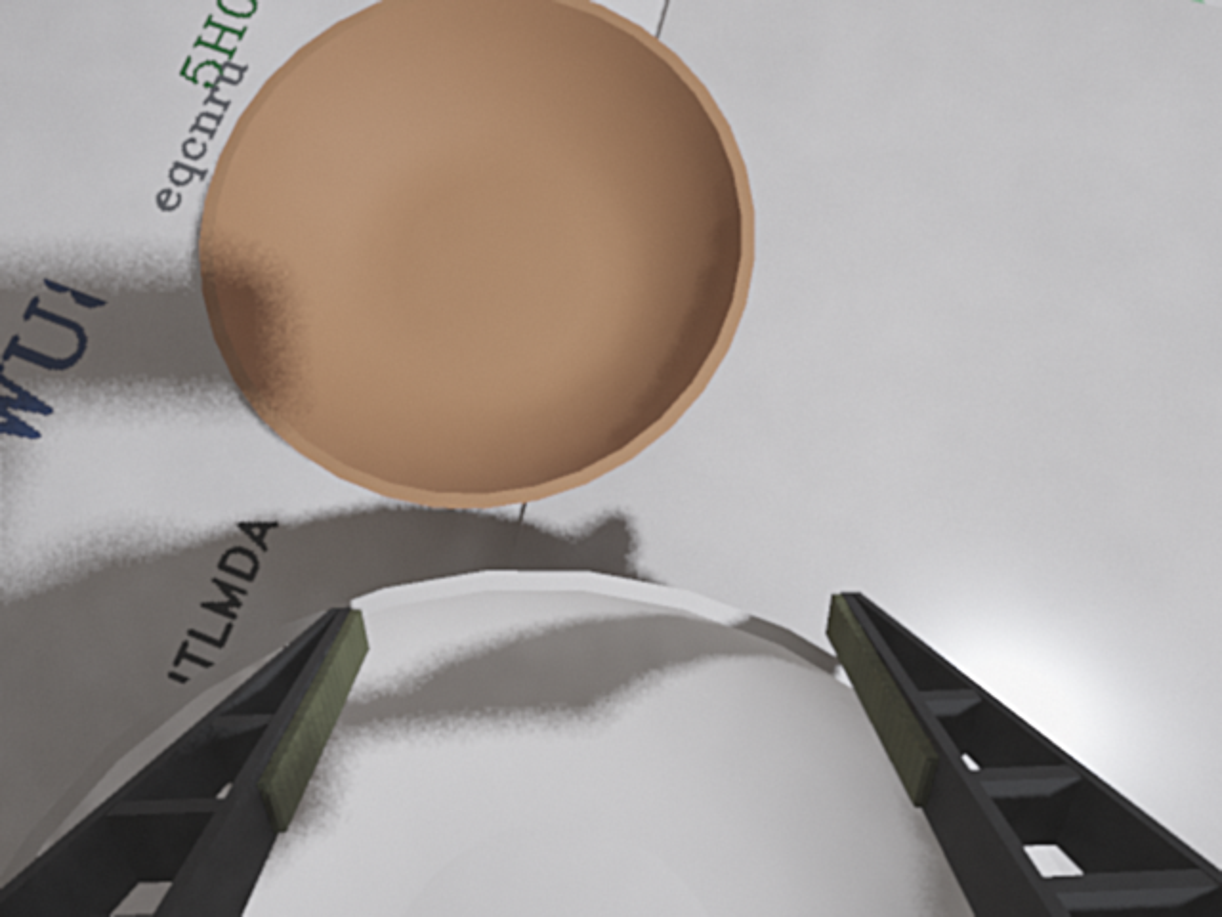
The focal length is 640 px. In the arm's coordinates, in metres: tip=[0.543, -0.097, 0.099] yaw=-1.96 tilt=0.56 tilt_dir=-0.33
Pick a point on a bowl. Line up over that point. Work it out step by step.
Bowl: pixel (478, 247)
Going straight down, the gripper lands at: (601, 610)
Offset right in the picture: about -0.029 m
Offset up in the picture: about 0.086 m
Picture right, in the arm's axes = (cos(yaw), sin(yaw)) = (cos(-1.96), sin(-1.96)) = (-0.379, -0.925)
Picture up, in the arm's axes = (-sin(yaw), cos(yaw)) = (0.925, -0.379)
Move = offset right * picture right + offset up * picture up = -0.029 * (-0.379, -0.925) + 0.086 * (0.925, -0.379) = (0.091, -0.006) m
Target = tip + move = (0.543, -0.097) + (0.091, -0.006) = (0.634, -0.103) m
Length of the move = sqrt(0.091^2 + (-0.006)^2) = 0.091 m
Lined up to begin with (within 0.02 m)? 0.091 >= 0.02, so no
